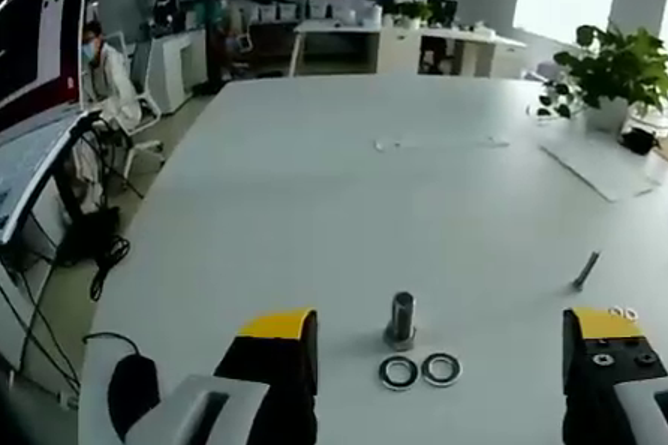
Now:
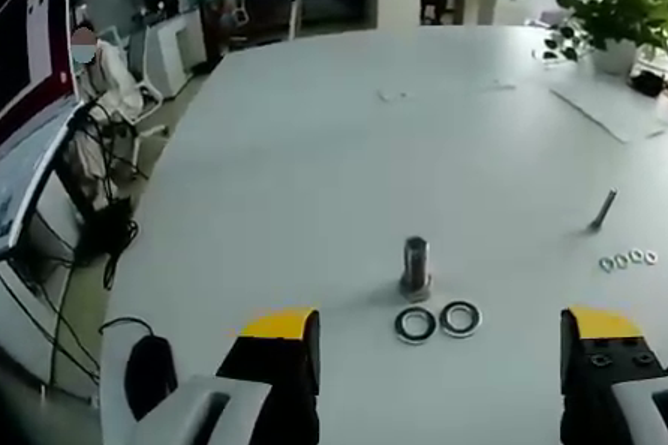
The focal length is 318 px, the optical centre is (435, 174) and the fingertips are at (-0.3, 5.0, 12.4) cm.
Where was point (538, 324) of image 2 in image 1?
[517, 375]
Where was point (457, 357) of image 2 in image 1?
[439, 405]
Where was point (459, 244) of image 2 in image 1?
[442, 298]
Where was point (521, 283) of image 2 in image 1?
[502, 338]
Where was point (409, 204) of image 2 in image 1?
[398, 256]
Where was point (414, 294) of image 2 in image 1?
[398, 344]
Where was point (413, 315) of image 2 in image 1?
[397, 363]
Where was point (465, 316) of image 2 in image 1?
[446, 367]
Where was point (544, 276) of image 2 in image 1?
[524, 332]
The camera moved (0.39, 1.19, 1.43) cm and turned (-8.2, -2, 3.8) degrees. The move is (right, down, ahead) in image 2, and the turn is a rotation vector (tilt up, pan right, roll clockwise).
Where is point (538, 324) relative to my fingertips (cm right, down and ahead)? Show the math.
Same point in image 1: (517, 375)
Lens distortion: too large to triangulate
Estimated depth ~ 25.7 cm
Right of the camera ~ 9.4 cm
Down from the camera ~ 13.7 cm
From the fingertips = (right, down, depth) - fingertips = (9.4, 13.7, 25.7) - (-0.3, 5.0, 12.4) = (9.7, 8.7, 13.3) cm
Between the fingers? no
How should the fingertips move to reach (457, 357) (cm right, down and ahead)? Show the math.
Same point in image 1: (439, 405)
Lens distortion: too large to triangulate
Estimated depth ~ 23.3 cm
Right of the camera ~ 1.8 cm
Down from the camera ~ 15.3 cm
From the fingertips = (right, down, depth) - fingertips = (1.8, 15.3, 23.3) - (-0.3, 5.0, 12.4) = (2.1, 10.3, 10.9) cm
Between the fingers? no
